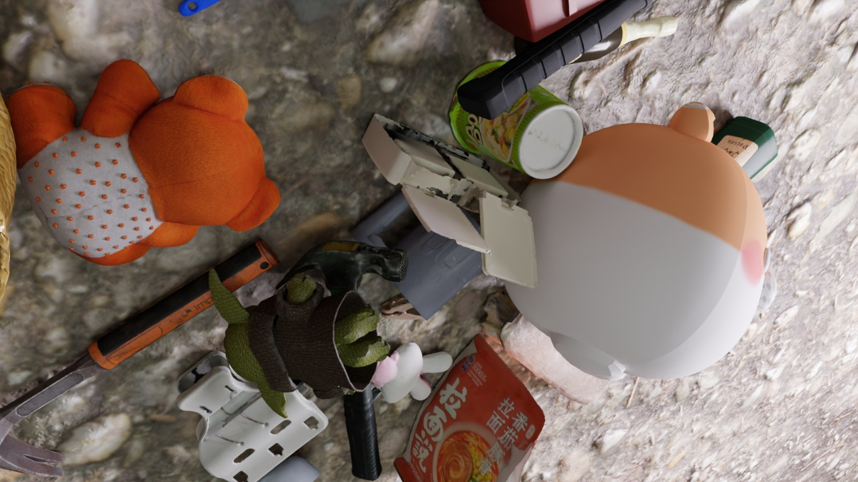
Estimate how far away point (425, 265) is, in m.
0.599
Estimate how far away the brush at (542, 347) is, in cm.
82.7
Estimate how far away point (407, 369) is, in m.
0.718
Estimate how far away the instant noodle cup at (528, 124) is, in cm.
59.4
